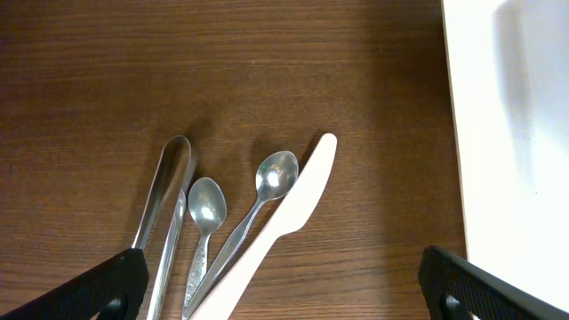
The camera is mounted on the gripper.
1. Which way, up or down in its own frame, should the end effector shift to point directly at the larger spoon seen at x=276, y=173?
In the tool frame, pointing straight at the larger spoon seen at x=276, y=173 requires the gripper to move down.
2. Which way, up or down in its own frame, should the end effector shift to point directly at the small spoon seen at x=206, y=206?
In the tool frame, pointing straight at the small spoon seen at x=206, y=206 requires the gripper to move down.
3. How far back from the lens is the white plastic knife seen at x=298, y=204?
It's 208 millimeters away.
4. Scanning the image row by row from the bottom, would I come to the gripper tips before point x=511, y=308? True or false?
False.
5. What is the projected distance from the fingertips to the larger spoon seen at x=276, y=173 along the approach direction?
Something like 103 millimeters.
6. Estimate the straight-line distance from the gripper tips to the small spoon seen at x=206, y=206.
Distance is 113 millimeters.
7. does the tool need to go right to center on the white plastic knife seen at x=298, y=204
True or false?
True
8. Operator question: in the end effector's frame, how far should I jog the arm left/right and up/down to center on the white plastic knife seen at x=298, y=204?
You'd move 10 millimeters to the right and 48 millimeters down.
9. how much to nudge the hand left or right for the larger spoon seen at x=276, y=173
My estimate is 5 millimeters to the left.
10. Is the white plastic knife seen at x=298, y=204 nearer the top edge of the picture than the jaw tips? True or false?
True.
